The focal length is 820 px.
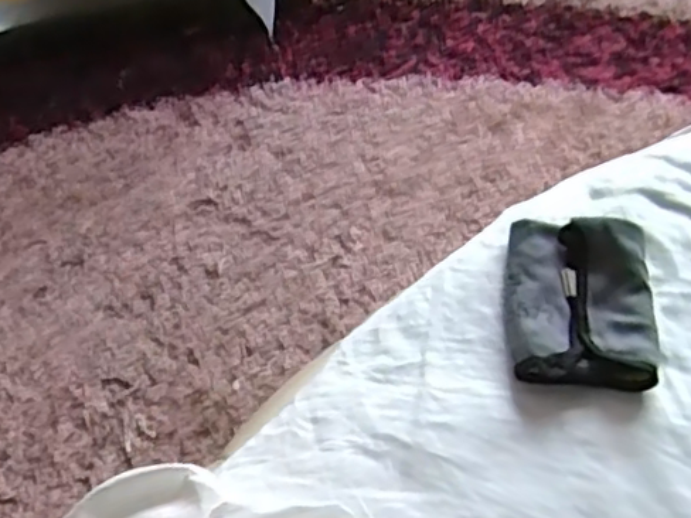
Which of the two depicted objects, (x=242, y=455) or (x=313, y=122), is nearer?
(x=242, y=455)

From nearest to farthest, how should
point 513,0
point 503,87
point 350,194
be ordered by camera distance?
point 350,194 → point 503,87 → point 513,0

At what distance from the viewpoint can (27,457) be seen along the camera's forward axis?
108.2 centimetres

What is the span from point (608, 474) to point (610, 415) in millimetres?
47

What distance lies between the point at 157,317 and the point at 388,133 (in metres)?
0.559

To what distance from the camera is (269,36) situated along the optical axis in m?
1.637

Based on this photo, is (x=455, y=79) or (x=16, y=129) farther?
(x=455, y=79)

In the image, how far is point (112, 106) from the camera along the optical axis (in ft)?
4.838

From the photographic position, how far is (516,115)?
1573 mm

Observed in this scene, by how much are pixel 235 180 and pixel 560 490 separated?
0.951 metres

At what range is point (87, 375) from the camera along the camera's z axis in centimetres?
116.2

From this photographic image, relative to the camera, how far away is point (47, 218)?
1.324 m

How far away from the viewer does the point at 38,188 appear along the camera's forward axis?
4.467 ft

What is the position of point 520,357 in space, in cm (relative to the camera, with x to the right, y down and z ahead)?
(13.1, 7.4, 62.6)

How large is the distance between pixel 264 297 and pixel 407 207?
1.002ft

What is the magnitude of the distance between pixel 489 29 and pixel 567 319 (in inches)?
47.53

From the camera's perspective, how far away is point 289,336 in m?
1.233

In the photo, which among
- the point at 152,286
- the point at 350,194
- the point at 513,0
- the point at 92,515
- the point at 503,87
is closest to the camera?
the point at 92,515

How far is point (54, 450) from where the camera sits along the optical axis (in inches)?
42.88

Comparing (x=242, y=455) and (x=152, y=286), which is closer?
(x=242, y=455)

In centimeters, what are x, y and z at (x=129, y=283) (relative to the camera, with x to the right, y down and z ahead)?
(-33.4, 3.8, 125.9)

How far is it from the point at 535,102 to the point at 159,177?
0.732 meters

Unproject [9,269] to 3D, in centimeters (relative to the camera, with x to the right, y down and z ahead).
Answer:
(-52.9, 1.7, 126.9)
